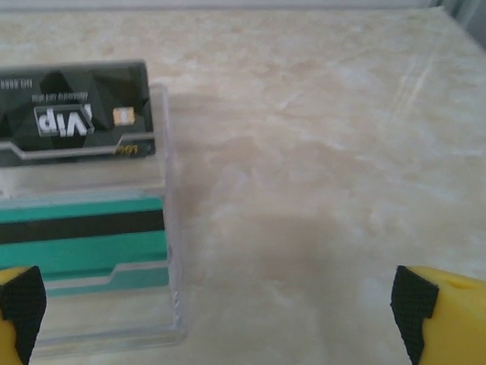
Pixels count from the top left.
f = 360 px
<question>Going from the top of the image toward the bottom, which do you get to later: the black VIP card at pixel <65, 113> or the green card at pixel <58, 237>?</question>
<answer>the green card</answer>
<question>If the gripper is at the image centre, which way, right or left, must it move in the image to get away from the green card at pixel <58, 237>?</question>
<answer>right</answer>
